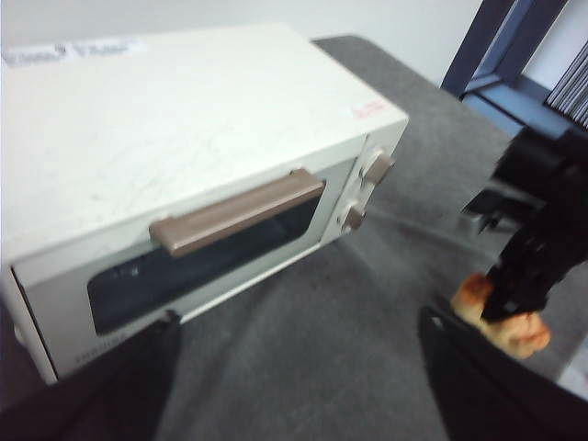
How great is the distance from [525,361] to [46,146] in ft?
1.757

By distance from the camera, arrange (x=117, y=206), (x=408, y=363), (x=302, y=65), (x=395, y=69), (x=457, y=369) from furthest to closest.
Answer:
(x=395, y=69) > (x=408, y=363) > (x=302, y=65) > (x=117, y=206) > (x=457, y=369)

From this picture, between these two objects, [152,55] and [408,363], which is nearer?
[152,55]

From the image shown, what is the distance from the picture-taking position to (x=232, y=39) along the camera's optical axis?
1.412 feet

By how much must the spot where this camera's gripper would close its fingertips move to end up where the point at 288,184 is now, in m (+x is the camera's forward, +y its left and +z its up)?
(0.193, 0.010, 0.058)

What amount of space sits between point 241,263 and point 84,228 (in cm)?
19.4

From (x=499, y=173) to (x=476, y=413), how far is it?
1.146ft

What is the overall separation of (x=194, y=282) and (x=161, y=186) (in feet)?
0.433

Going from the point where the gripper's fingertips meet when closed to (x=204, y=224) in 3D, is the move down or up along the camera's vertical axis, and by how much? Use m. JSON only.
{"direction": "up", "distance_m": 0.027}

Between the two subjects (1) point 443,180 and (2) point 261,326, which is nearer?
(2) point 261,326

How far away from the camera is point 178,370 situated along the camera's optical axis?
39.3 centimetres

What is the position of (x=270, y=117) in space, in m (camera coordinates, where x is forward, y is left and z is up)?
(0.350, 0.026, 0.087)

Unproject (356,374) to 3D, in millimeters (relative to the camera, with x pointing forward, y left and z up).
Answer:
(434, -57, -159)

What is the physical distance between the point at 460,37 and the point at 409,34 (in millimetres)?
367

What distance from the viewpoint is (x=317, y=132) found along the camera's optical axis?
352 millimetres

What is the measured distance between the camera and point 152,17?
686mm

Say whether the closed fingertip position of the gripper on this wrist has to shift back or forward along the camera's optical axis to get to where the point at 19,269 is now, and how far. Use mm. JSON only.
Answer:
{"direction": "forward", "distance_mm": 97}

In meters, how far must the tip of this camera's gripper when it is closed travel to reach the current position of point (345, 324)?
0.363

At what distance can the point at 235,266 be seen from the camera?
41.0cm

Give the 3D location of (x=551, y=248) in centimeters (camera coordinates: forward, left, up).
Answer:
(38.6, -23.0, -2.5)

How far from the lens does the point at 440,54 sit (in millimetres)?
1515

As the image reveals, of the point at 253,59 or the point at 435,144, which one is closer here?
the point at 253,59

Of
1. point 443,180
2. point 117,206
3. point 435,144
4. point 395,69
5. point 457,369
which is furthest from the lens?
point 395,69

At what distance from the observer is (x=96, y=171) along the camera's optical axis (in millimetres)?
262

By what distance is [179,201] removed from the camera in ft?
0.871

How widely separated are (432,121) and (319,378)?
2.054 ft

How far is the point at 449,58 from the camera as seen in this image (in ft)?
5.207
